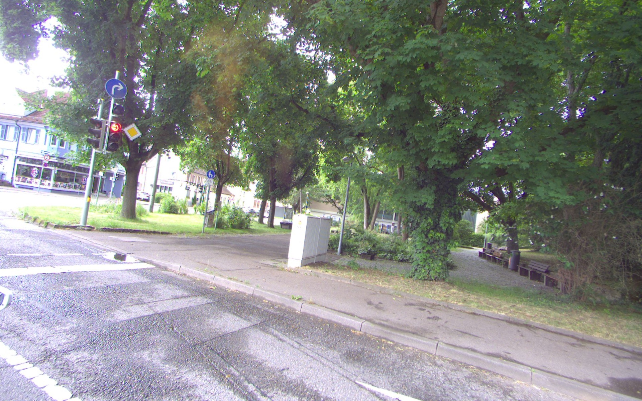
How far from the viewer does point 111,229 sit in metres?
11.2

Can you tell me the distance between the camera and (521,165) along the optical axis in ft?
18.9

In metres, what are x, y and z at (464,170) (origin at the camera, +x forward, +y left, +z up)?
(7.20, -3.09, 0.82)

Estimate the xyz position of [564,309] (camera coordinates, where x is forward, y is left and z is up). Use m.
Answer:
(7.49, -5.49, -2.18)

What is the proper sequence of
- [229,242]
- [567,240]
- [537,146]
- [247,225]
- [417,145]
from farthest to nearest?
[247,225], [229,242], [567,240], [417,145], [537,146]

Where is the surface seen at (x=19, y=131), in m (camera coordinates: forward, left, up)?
(36.86, 33.78, 8.36)

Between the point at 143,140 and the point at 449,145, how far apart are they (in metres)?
13.3

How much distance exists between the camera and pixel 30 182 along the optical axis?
36.6 meters

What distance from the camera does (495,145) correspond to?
255 inches

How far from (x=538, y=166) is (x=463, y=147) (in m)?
2.04

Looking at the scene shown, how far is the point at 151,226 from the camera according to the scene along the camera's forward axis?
14.4 meters

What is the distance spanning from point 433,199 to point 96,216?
16.2 metres

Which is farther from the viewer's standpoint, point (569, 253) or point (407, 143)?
point (569, 253)

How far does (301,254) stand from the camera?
27.4 ft

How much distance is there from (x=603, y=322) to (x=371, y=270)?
5247 mm

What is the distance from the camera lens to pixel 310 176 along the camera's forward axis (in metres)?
28.5

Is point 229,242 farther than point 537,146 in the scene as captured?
Yes

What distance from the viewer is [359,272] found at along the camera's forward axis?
28.3 feet

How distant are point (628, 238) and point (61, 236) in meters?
14.2

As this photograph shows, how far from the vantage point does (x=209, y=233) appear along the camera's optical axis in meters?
16.1

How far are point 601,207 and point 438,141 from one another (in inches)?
165

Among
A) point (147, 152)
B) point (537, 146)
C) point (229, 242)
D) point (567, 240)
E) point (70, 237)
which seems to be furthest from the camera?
point (147, 152)

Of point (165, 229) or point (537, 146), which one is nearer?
point (537, 146)
